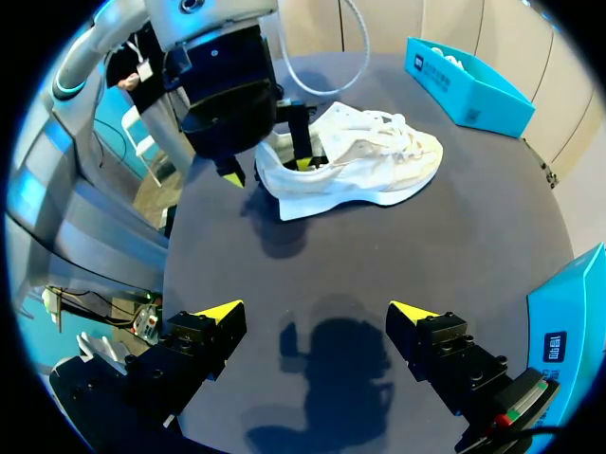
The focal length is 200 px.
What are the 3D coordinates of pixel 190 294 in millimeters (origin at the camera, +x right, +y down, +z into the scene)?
(-185, 107, 275)

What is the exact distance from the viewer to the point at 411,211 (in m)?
0.266

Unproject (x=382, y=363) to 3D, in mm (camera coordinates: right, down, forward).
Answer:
(96, 170, 191)

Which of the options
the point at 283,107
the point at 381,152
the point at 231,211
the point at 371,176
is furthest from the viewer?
the point at 231,211

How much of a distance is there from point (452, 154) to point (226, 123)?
0.405 m

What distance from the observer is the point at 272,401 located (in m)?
0.190

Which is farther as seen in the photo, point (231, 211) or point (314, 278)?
point (231, 211)

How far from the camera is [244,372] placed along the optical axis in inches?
8.40

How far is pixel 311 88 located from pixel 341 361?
0.611 metres

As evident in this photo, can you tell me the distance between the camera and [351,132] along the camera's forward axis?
8.95 inches

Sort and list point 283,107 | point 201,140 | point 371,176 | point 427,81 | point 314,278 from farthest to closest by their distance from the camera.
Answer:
1. point 427,81
2. point 314,278
3. point 371,176
4. point 283,107
5. point 201,140

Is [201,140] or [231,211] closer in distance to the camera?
[201,140]

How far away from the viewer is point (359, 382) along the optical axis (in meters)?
0.186

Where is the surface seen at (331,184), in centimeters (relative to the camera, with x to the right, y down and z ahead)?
(3.4, -5.1, 23.3)

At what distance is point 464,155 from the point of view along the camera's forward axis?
0.292 meters

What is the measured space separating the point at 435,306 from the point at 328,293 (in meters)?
0.147

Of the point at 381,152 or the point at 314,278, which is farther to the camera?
the point at 314,278

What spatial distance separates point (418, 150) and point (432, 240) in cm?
13.0

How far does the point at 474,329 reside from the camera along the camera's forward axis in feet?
0.571

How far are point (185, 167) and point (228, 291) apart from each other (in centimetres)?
142.9

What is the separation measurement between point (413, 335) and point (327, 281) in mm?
180

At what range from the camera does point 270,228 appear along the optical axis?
0.295 meters

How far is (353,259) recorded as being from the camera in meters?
0.254
